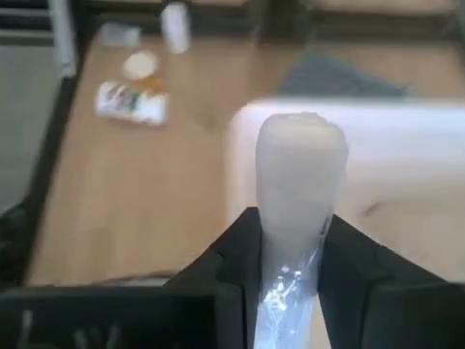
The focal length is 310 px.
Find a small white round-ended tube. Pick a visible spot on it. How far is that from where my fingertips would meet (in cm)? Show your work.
Where the fingertips would meet: at (274, 226), depth ≈ 10.9 cm
Small white round-ended tube: at (174, 15), depth ≈ 50.9 cm
Ahead = object depth - fingertip depth = 50.9 - 10.9 = 40.0 cm
Right of the fingertips ≈ -12.5 cm
Down from the fingertips ≈ -27.9 cm
Total distance = √(ahead² + right² + down²) = √(40.0² + (-12.5)² + (-27.9)²) = 50.3 cm
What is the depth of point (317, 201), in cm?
8.7
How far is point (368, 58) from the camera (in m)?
0.592
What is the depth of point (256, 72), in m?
0.560
